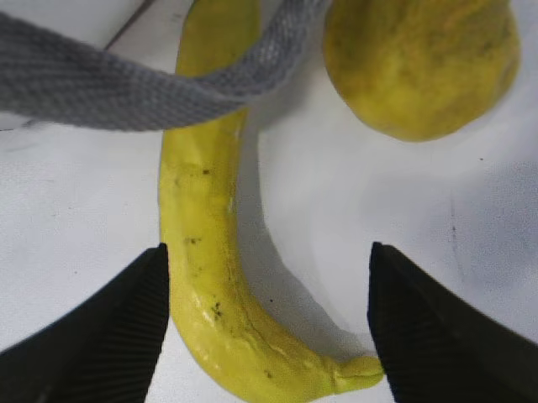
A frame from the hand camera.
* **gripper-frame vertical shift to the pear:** 2.0 in up
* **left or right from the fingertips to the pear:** Right
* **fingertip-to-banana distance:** 2.6 in
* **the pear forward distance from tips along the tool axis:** 1.9 in
